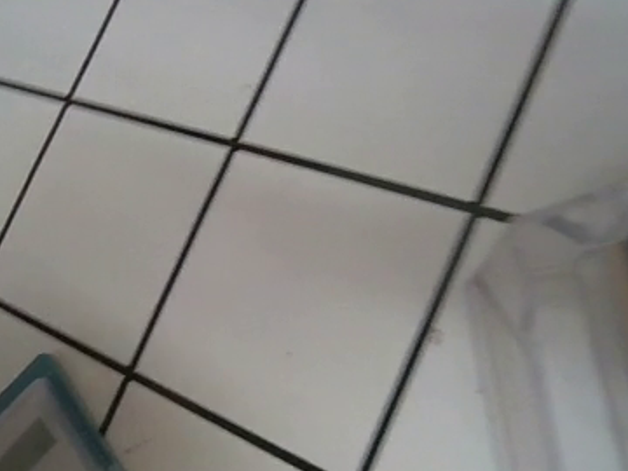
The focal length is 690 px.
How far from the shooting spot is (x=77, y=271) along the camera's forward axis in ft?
0.94

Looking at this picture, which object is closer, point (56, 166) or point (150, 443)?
point (150, 443)

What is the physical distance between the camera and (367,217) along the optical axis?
0.813ft

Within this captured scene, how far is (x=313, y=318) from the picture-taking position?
0.24 metres

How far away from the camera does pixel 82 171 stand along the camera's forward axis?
30.4 centimetres

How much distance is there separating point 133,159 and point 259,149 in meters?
0.06

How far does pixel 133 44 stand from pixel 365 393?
0.20 meters

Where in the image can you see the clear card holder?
[588,389]

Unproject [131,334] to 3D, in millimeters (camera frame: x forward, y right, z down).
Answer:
(265, -72, 39)

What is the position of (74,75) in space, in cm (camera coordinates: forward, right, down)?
(32.7, -11.6, -7.7)

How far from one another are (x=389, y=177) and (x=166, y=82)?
0.12 metres

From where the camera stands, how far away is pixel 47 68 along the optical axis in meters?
0.34

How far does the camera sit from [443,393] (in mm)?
218

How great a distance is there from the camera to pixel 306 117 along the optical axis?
27.1 cm

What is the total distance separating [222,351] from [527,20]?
0.16 m

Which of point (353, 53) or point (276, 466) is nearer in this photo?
point (276, 466)

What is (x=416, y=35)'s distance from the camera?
266 mm

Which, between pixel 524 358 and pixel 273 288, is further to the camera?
pixel 273 288
